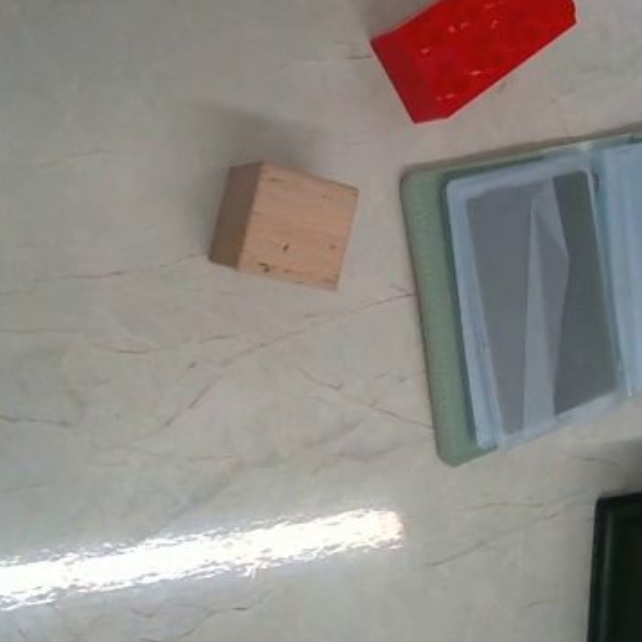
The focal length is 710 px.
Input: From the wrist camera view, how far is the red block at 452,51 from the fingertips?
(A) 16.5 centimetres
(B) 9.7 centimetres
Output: A
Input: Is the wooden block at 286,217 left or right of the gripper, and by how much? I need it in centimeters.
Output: 1.0 centimetres to the left
